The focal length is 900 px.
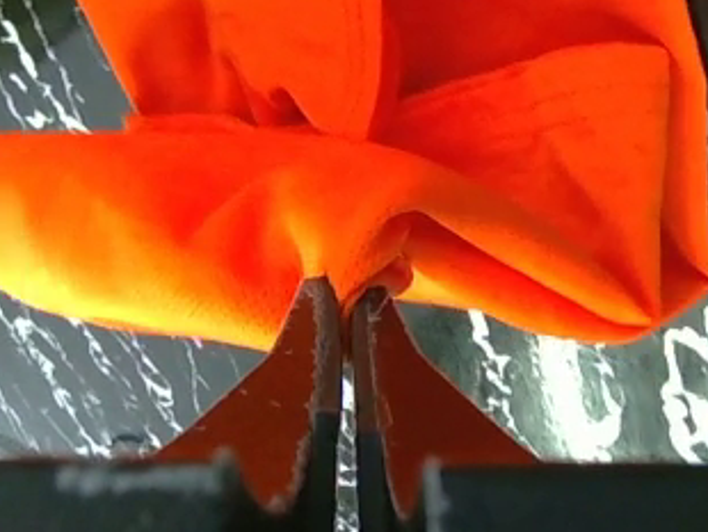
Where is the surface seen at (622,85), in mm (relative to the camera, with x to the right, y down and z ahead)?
(61, -41, 201)

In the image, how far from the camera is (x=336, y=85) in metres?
0.23

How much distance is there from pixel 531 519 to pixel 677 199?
18.7cm

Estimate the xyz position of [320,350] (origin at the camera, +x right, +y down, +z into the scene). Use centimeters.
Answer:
(-0.4, 1.0, 11.0)

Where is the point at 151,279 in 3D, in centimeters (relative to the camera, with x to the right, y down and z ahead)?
(-4.3, 0.3, 19.0)

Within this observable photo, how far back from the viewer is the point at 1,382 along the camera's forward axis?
0.71m

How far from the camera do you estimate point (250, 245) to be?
0.17 meters

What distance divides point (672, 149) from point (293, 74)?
0.10 m

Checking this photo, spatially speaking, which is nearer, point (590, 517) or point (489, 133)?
point (590, 517)

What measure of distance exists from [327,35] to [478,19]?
0.140ft

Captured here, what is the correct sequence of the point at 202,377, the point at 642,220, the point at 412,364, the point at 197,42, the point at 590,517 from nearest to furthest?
the point at 590,517
the point at 412,364
the point at 642,220
the point at 197,42
the point at 202,377

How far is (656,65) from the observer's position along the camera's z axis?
7.83 inches

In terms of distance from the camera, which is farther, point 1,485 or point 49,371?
point 49,371

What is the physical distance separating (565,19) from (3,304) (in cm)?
50.0

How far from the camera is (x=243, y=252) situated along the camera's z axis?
0.17 metres

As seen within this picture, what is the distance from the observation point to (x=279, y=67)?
0.814 feet

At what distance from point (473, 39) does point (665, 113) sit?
1.99 inches

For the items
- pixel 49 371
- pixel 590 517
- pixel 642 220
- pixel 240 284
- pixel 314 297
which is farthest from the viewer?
pixel 49 371

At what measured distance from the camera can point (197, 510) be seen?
0.116 ft

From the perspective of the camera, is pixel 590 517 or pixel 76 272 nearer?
pixel 590 517

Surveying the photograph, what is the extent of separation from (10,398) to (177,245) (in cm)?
59.4

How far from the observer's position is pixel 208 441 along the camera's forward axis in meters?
0.09

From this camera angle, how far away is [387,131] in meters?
0.23
